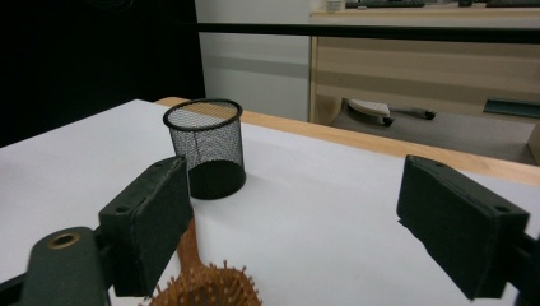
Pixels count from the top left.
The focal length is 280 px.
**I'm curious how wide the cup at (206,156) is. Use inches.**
Something like 2.9 inches.

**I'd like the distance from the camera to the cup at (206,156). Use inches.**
Somewhere near 12.0 inches.

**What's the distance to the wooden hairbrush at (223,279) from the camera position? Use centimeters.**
Close to 21.1 centimeters.

